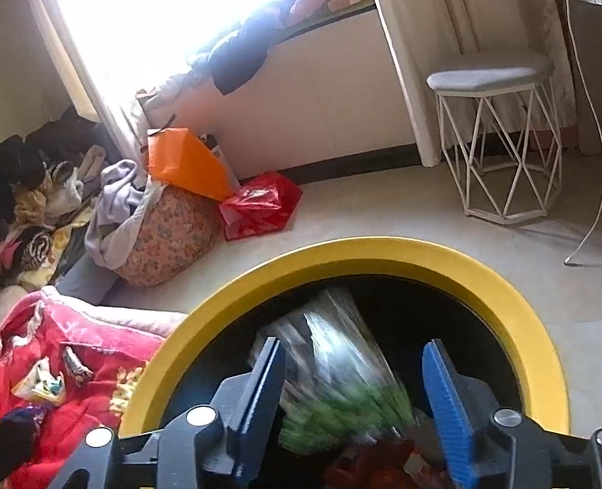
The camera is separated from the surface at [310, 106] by one hundred thirty-four centimetres.
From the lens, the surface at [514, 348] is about fifteen centimetres away.
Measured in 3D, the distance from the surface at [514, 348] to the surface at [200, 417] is fifteen centimetres.
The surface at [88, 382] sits thirty-one centimetres from the camera.
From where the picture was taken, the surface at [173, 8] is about one hundred forty-eight centimetres away.
